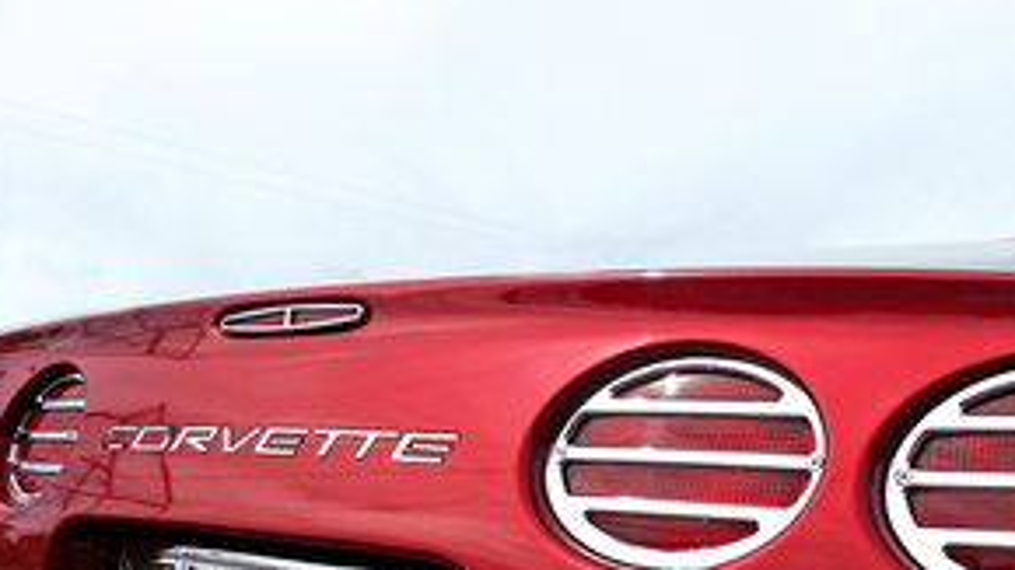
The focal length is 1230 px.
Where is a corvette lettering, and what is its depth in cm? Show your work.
Location: (281, 442)
Endpoints: (106, 438), (453, 445)
Apparent span = sqrt((453 - 106)^2 + (445 - 438)^2) = 347 px
True span: about 30.6 cm
Distance = focal length * true span / apparent span = 1230 * 30.6 / 347 = 108.5 cm
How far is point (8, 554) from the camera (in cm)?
123.2
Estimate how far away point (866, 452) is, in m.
0.846
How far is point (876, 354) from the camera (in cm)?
87.0
